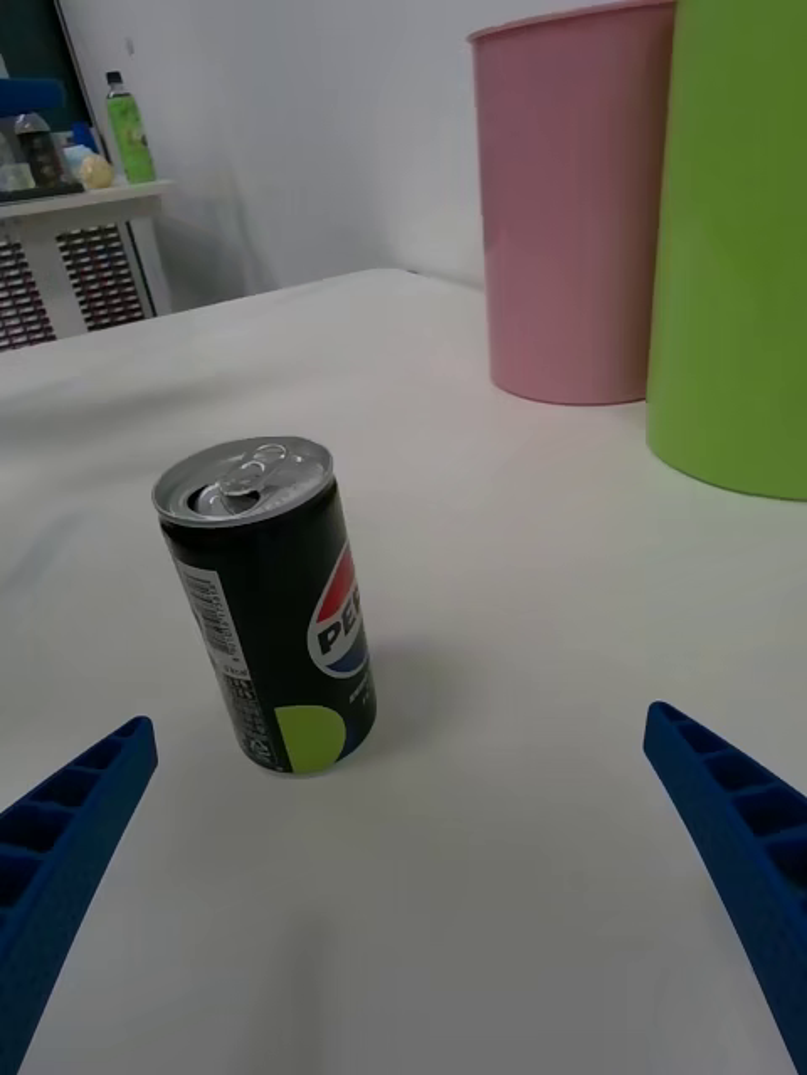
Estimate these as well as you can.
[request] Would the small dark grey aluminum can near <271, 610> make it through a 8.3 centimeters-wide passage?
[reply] yes
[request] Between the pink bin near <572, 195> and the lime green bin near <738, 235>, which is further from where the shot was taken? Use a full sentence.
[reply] Of the two, the lime green bin near <738, 235> and the pink bin near <572, 195>, the farther is the pink bin.
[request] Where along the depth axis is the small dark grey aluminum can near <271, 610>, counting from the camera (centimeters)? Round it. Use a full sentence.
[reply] The small dark grey aluminum can near <271, 610> is at a depth of 19 centimeters.
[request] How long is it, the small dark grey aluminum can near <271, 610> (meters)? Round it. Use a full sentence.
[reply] The overall length of the small dark grey aluminum can near <271, 610> works out to 0.11 meters.
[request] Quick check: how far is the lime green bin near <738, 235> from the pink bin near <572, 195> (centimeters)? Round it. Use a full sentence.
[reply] The Euclidean distance from the lime green bin near <738, 235> to the pink bin near <572, 195> measures 13 centimeters.
